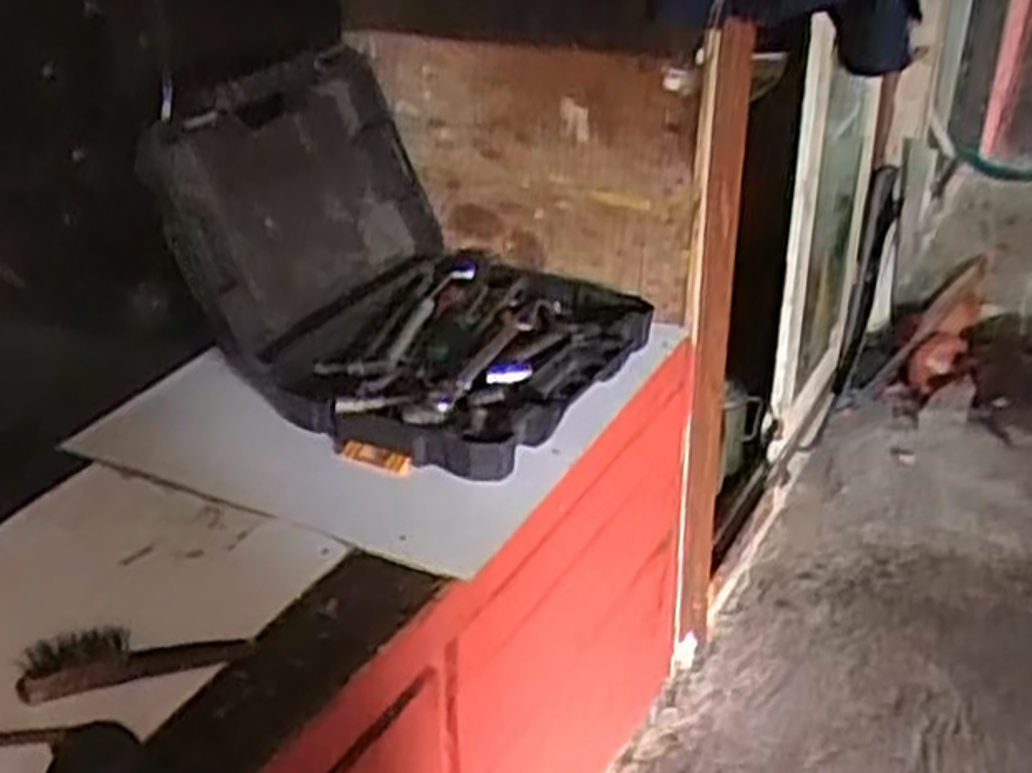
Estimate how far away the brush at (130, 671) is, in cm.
105.8
